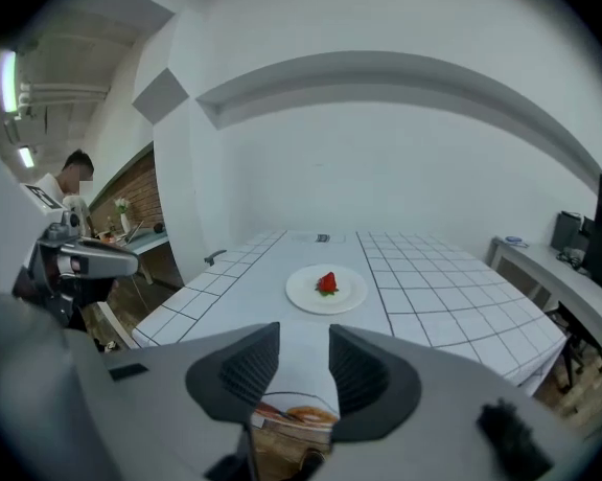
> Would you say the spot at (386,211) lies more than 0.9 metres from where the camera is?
no
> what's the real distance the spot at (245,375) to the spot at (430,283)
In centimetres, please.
36.3 centimetres
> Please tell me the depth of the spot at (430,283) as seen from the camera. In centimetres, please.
26.8 centimetres
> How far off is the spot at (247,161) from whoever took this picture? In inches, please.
29.4 inches
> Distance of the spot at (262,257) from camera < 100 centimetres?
yes
